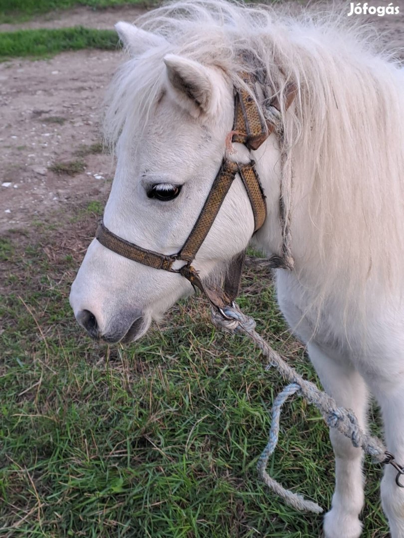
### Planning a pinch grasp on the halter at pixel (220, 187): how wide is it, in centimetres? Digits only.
20.7

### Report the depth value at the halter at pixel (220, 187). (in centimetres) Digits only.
90.1

